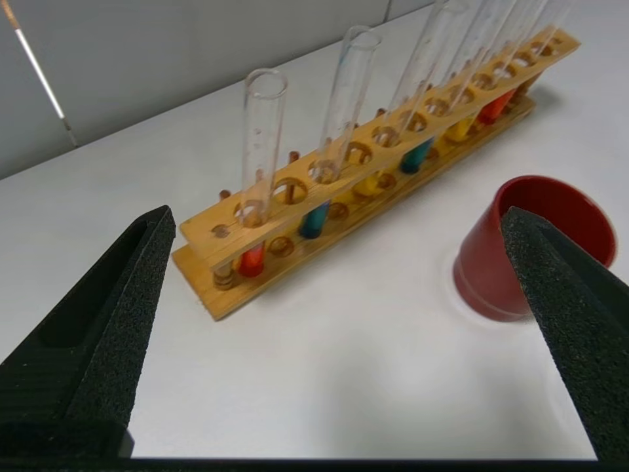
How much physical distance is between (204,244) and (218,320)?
8.9 centimetres

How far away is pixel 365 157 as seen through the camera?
1.018 ft

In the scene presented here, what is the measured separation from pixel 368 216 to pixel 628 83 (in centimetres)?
41.8

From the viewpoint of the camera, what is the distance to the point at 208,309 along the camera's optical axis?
306mm

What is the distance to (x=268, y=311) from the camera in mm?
323

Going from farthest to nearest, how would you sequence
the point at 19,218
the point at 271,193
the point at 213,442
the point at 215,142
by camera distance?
1. the point at 215,142
2. the point at 19,218
3. the point at 213,442
4. the point at 271,193

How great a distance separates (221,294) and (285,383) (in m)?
0.079

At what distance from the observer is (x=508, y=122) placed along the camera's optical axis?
0.451m

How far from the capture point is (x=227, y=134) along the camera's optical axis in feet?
1.364

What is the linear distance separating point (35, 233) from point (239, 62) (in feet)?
0.860

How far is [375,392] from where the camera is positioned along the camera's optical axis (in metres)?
0.300

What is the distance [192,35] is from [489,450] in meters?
0.420

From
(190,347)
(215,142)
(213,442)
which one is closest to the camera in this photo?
(213,442)

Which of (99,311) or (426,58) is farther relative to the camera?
(426,58)

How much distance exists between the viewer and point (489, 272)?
0.981ft

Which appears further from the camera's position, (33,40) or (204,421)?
(33,40)

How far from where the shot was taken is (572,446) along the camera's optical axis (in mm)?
294

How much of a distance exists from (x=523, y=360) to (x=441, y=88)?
8.47 inches

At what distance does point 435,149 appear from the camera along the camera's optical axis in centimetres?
41.3

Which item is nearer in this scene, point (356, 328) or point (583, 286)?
point (583, 286)

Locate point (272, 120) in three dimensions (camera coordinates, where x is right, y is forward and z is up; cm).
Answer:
(-1.9, 19.1, 5.2)

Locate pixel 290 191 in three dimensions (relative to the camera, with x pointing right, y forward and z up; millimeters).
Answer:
(-17, 293, 31)

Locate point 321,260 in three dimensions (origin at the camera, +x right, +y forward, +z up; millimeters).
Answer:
(5, 351, -20)
